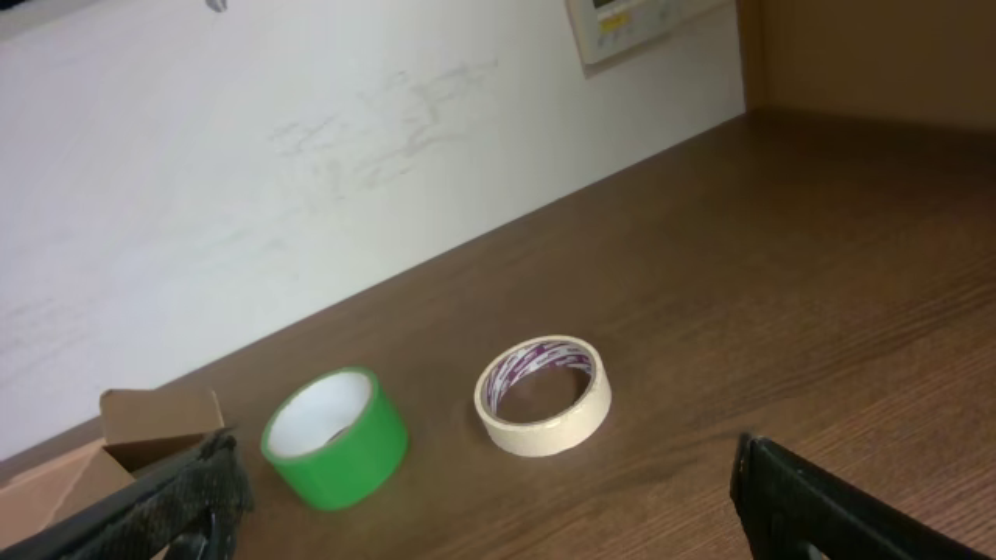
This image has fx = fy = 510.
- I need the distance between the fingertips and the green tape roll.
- 0.337 m
